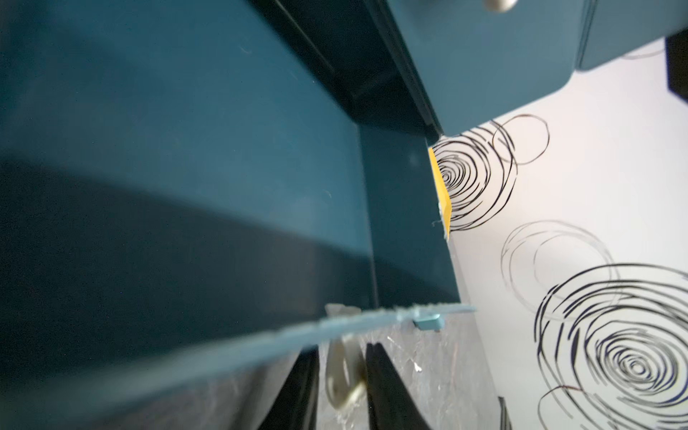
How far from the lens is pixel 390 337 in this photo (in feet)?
0.602

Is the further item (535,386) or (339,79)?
(535,386)

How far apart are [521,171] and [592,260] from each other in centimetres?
22.5

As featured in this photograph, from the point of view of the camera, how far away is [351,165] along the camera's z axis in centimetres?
18.6

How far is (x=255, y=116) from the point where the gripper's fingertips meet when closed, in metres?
0.104

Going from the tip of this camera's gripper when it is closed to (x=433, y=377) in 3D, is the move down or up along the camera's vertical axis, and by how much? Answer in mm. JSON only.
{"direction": "down", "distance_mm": 96}

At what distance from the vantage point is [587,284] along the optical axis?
1.624 feet

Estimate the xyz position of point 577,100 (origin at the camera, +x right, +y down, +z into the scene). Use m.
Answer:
(0.542, -0.252, 0.552)

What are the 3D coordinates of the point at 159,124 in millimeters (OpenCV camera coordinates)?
(-59, -29, 78)

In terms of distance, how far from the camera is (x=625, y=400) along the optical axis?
44.6 cm

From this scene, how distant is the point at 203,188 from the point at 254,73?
0.064 metres

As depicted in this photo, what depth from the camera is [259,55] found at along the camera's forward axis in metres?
0.123

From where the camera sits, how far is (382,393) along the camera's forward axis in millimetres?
66

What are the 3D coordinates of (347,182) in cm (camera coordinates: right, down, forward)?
(0.4, -2.3, 17.5)

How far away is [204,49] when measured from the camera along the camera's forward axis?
9.6 cm

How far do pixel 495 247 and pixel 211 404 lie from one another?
0.668 meters

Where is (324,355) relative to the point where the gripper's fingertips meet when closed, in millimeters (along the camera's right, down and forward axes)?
(-8, 12, 21)

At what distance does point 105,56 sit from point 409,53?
0.117 metres

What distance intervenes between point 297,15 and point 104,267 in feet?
0.534

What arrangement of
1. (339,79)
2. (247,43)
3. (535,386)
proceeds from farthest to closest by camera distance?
1. (535,386)
2. (339,79)
3. (247,43)

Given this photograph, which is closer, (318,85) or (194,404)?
(194,404)

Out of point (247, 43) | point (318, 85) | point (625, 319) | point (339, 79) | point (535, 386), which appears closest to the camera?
point (247, 43)

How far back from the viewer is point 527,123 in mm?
600

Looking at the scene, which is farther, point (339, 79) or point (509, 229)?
point (509, 229)

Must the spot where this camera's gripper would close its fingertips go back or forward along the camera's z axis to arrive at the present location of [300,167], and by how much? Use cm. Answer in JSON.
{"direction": "forward", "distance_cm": 3.6}

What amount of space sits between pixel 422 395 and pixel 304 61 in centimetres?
26.1

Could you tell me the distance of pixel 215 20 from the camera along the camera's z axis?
0.340 ft
